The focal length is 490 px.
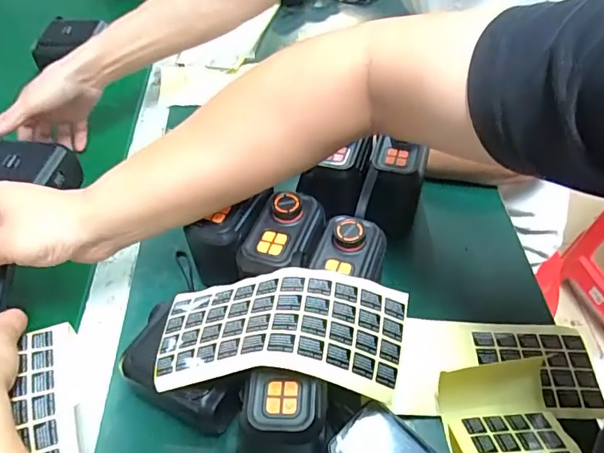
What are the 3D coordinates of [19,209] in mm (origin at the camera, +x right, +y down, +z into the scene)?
(-206, -12, 364)

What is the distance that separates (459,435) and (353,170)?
0.245 m

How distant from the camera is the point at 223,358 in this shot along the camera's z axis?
0.332m

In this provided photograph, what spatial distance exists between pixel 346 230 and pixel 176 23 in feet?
1.159

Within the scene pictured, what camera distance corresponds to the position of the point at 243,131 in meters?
0.357

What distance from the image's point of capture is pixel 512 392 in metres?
0.387

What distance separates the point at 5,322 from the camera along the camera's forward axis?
36.3cm

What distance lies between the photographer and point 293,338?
1.062 ft

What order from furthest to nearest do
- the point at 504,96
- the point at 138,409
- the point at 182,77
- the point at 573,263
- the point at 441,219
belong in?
the point at 573,263
the point at 182,77
the point at 441,219
the point at 138,409
the point at 504,96

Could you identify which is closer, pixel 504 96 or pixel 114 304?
pixel 504 96

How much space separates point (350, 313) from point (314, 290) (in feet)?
0.103

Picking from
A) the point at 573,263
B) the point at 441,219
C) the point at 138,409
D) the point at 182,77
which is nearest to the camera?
the point at 138,409

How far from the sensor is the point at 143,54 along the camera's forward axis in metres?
0.585

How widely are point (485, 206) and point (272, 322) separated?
350 mm

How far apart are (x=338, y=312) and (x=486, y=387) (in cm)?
15.0

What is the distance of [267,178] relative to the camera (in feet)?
1.266

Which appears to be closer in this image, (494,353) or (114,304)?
(494,353)

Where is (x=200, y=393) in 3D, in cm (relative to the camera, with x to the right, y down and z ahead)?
(-7.3, 12.0, 35.1)

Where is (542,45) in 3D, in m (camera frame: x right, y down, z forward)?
(0.129, -0.097, 0.262)

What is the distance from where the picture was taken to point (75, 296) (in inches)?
20.27

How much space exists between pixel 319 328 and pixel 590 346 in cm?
116.1

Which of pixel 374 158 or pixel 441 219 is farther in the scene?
pixel 441 219

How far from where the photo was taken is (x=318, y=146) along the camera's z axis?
37.6cm
